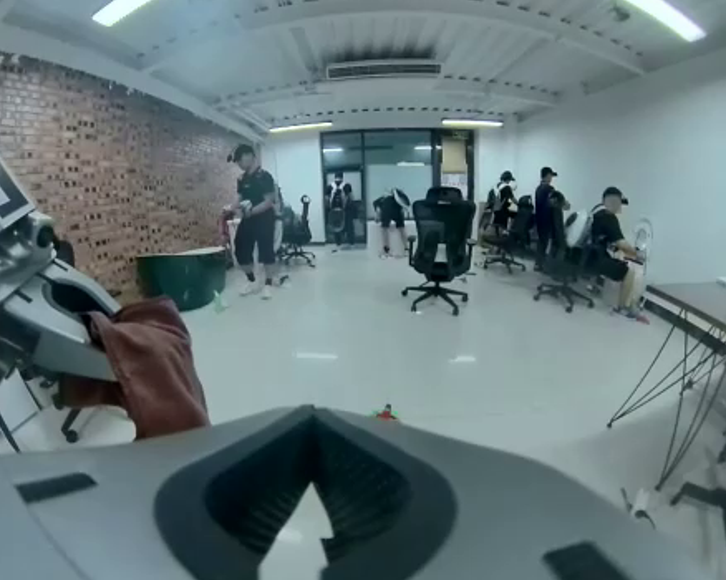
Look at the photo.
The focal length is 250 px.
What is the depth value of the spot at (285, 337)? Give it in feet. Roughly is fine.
6ft

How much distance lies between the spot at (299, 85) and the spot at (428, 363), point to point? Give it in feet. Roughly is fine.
12ft

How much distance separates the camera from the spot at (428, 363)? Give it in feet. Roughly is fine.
5ft

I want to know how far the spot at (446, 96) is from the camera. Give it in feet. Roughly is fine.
13ft

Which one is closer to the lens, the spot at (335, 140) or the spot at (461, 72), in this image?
the spot at (461, 72)

